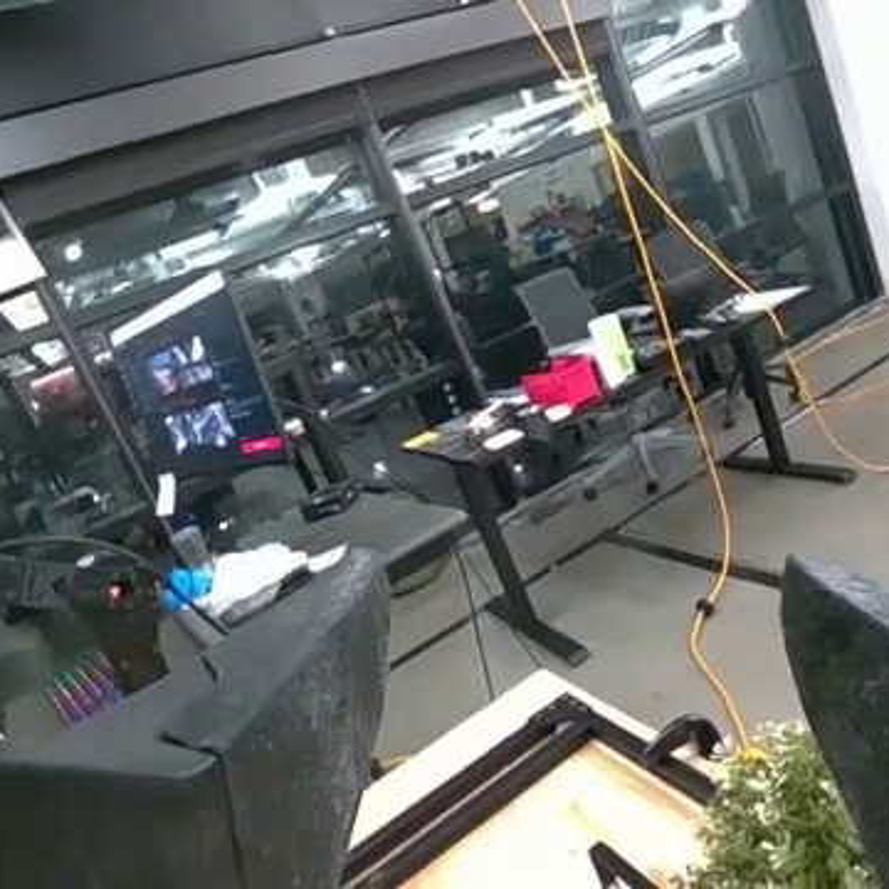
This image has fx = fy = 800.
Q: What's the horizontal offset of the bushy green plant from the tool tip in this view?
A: right 4.9 inches
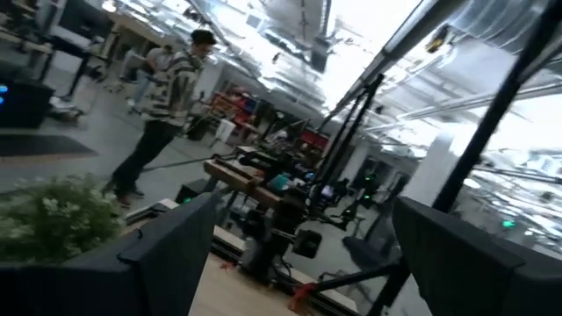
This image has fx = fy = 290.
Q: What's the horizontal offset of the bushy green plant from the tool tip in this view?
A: left 11.4 inches
